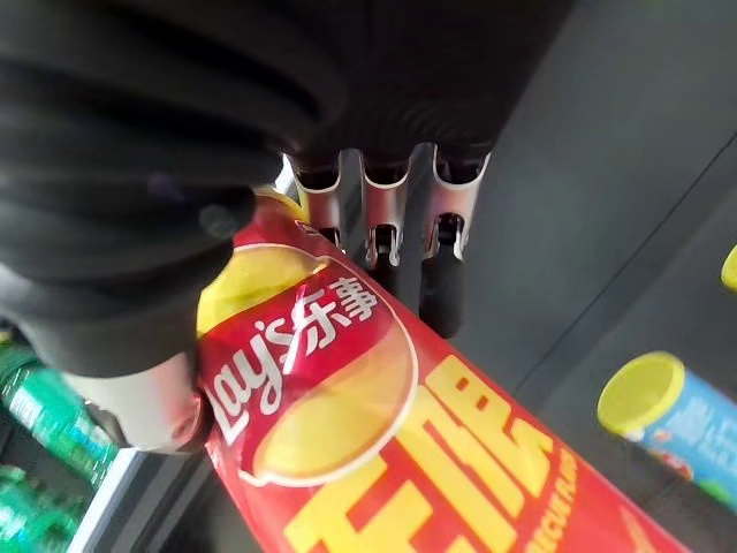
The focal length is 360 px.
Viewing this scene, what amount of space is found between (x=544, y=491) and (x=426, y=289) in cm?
7.2

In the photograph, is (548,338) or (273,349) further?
(548,338)

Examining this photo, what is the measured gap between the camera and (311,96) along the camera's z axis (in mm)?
61

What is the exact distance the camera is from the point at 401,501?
0.068 m

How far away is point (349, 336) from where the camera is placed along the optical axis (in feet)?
0.286

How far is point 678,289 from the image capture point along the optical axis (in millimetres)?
403

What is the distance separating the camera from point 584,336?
1.428 feet

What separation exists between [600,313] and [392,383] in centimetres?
44.7

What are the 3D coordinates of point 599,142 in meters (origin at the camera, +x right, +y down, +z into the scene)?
(0.276, -0.169, 0.404)

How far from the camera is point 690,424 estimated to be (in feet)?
0.831

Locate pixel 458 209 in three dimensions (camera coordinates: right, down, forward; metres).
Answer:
(0.036, -0.028, 0.121)

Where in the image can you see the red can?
(403,461)

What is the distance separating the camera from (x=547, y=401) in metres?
0.457

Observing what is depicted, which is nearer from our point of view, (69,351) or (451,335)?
(69,351)

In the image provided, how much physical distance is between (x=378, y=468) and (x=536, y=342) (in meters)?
0.442

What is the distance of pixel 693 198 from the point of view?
388 millimetres

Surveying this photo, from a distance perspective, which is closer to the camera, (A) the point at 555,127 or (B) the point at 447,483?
(B) the point at 447,483

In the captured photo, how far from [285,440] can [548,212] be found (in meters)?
0.448
